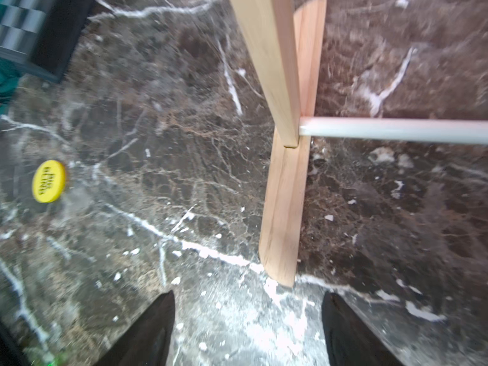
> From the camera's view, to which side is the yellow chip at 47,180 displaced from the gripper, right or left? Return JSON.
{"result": "left"}
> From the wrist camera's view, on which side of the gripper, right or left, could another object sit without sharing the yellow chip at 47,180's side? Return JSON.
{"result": "right"}
